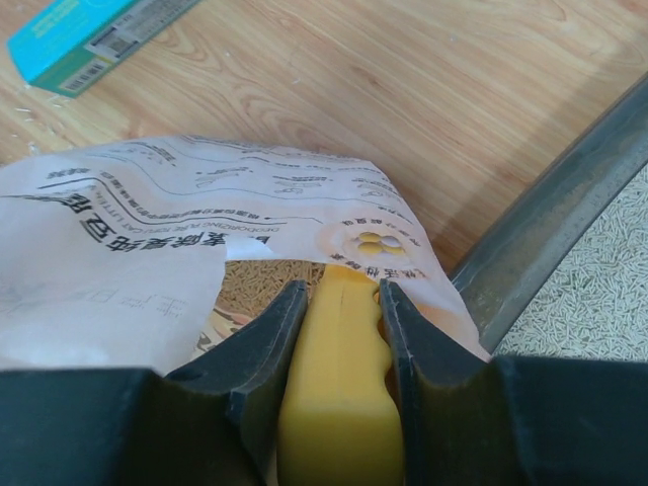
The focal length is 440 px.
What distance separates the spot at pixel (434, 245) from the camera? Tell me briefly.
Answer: Close to 34.3 cm.
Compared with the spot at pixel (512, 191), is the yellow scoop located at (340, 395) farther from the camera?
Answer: no
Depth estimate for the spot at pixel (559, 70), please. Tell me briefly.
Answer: Somewhere near 31.2 cm.
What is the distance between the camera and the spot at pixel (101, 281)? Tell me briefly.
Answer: That's 13.9 cm.
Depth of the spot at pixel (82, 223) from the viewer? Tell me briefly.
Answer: The spot at pixel (82, 223) sits about 15.4 cm away.
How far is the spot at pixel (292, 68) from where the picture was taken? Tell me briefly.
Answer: About 35.5 cm.
